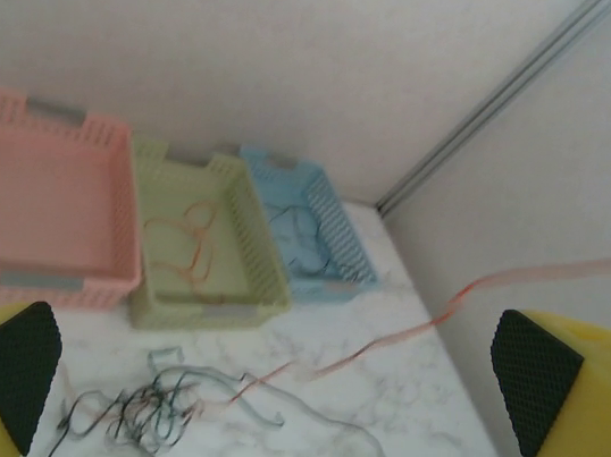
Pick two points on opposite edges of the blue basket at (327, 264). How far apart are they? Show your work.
Actual size ≈ 29.7 cm
Opposite edges: (287, 158), (340, 301)
Apparent size = √((340 − 287)² + (301 − 158)²) = 153 px
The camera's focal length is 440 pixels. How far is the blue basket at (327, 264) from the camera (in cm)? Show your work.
Depth = focal length × actual size ÷ apparent size = 440 × 29.7 ÷ 153 = 85.4 cm
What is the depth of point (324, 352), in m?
0.707
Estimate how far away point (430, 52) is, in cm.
80.4
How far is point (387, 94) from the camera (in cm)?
85.9
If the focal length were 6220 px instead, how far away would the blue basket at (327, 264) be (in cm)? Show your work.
Depth = focal length × actual size ÷ apparent size = 6220 × 29.7 ÷ 153 = 1207.4 cm
